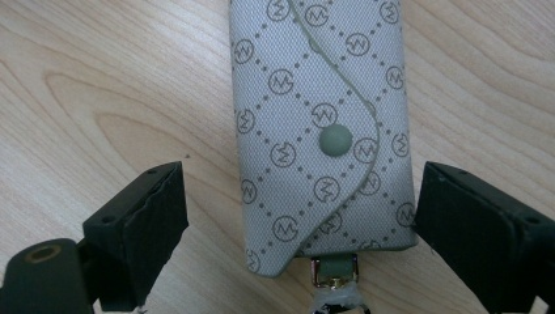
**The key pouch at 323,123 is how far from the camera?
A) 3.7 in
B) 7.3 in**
A)

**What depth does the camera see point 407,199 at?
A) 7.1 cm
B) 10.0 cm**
B)

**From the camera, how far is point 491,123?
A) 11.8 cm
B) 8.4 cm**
A)

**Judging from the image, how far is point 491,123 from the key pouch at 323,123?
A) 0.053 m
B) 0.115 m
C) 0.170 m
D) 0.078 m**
D)

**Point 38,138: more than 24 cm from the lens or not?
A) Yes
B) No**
B)

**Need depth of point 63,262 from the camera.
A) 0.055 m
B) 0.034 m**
A)

